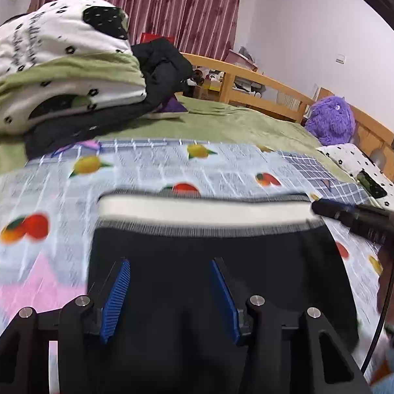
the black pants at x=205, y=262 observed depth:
18.1 centimetres
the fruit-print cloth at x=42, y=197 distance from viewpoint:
24.9 centimetres
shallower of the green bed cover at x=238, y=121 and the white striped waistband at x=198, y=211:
the white striped waistband
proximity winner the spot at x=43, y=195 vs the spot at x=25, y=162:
the spot at x=43, y=195
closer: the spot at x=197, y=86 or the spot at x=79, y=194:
the spot at x=79, y=194
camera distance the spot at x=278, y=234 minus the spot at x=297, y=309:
6.2 centimetres
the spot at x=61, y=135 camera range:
37.9 centimetres
